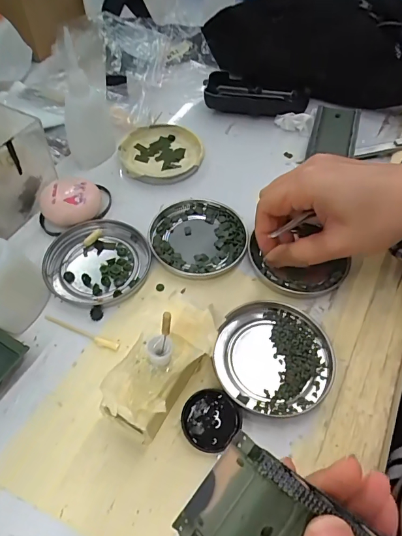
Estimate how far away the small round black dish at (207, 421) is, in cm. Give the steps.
Edge pixels: (211, 388), (211, 453)
Physical span ≈ 4.0 cm
Span in pixels = 453 − 388 = 65 px
Focal length ≈ 380 px
Depth = focal length × physical span ÷ span in pixels = 380 × 4.0 ÷ 65 = 23.4 cm
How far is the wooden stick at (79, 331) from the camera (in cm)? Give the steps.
Edge pixels: (45, 318), (119, 347)
Physical span ≈ 5.5 cm
Span in pixels = √((119 − 45)² + (347 − 318)²) = 79 px
Depth = focal length × physical span ÷ span in pixels = 380 × 5.5 ÷ 79 = 26.5 cm
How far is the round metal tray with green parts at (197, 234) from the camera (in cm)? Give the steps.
Edge pixels: (148, 239), (247, 239)
Physical span ≈ 8.1 cm
Span in pixels = 247 − 148 = 99 px
Depth = focal length × physical span ÷ span in pixels = 380 × 8.1 ÷ 99 = 31.1 cm
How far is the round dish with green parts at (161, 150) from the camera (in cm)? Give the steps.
Edge pixels: (118, 154), (204, 154)
Physical span ≈ 8.4 cm
Span in pixels = 204 − 118 = 86 px
Depth = focal length × physical span ÷ span in pixels = 380 × 8.4 ÷ 86 = 37.1 cm
